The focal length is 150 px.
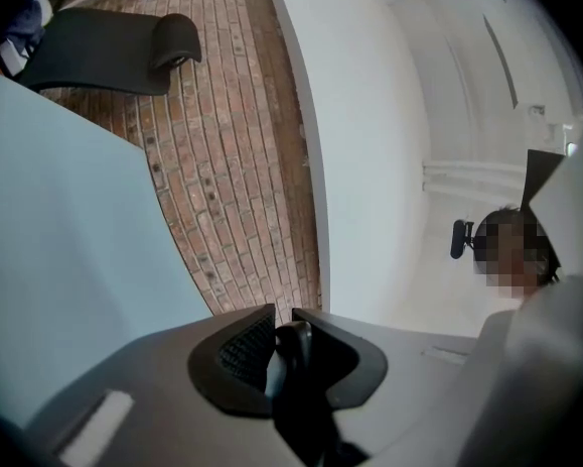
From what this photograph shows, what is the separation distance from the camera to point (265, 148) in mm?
613

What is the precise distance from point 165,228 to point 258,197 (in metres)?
0.406

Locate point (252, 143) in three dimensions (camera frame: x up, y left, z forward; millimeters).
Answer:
(381, 163, 579)

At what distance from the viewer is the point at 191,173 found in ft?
1.638

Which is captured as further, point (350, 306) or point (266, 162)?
point (350, 306)

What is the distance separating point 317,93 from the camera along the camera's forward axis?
0.509m

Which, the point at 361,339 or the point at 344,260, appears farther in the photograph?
the point at 344,260

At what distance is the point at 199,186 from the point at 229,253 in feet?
1.053

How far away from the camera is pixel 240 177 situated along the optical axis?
1.959ft

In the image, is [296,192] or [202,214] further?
[296,192]

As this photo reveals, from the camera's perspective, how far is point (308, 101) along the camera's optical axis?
0.534 meters

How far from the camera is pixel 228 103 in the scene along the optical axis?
0.478m

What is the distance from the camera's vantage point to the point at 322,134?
0.575m

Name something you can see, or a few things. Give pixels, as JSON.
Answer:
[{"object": "calculator", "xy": [301, 411]}]

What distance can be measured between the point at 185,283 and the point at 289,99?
94.4 centimetres

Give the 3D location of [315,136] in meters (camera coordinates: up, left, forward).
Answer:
(0.414, -0.107, 0.590)

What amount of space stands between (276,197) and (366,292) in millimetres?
1005

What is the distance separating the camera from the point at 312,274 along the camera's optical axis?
3.195 ft
